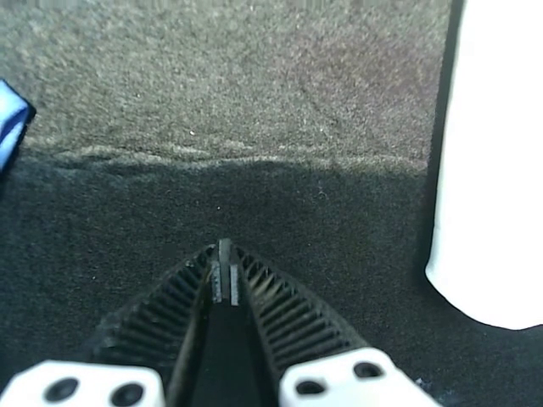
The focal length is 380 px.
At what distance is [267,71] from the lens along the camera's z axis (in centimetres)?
14.4

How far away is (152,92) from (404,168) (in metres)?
0.10

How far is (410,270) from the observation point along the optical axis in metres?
0.17

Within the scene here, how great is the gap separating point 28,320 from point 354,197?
0.15 meters

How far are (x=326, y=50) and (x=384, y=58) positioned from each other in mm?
22

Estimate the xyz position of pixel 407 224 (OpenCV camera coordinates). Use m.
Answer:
(0.061, 0.011, 0.163)

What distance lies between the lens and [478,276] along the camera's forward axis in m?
0.16

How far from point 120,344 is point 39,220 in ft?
0.32

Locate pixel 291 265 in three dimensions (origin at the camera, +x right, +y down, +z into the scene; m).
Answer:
(0.013, 0.030, 0.168)

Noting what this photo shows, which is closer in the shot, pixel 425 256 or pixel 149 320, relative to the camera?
pixel 149 320

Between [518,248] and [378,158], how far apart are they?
0.225 feet

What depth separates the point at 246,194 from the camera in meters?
0.16

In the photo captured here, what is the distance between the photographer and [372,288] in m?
0.17

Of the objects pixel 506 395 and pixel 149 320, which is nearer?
pixel 149 320

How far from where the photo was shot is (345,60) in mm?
144

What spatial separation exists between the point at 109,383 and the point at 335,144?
11.3 cm

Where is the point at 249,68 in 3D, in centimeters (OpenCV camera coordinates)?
(-0.5, -4.8, 14.4)

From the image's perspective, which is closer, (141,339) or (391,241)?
(141,339)

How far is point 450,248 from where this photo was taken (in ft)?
0.52

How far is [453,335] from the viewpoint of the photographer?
17.9cm

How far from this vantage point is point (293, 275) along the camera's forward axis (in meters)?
0.17
